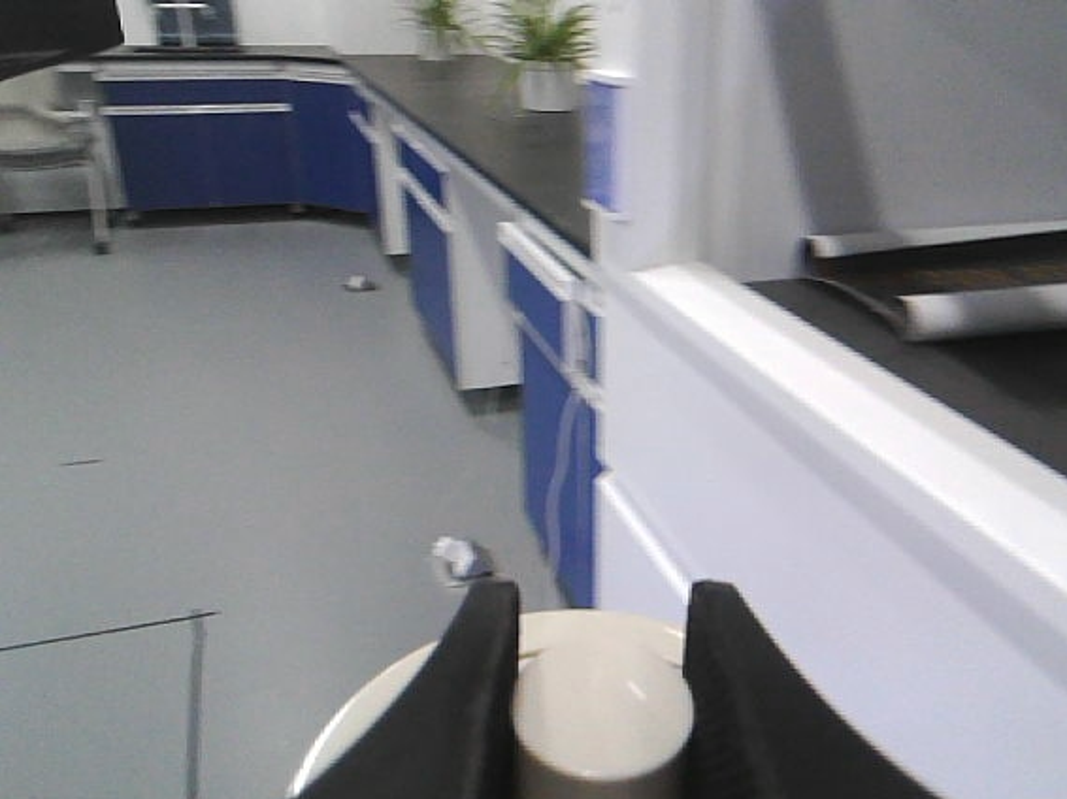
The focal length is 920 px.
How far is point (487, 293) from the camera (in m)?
2.326
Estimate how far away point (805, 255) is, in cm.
79.8
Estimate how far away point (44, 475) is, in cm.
213.4
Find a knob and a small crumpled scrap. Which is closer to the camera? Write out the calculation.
Knob: at (596, 756), depth ≈ 9.5 cm
Small crumpled scrap: at (459, 558), depth ≈ 181.4 cm
Comparison: 9.5 < 181.4
Answer: knob
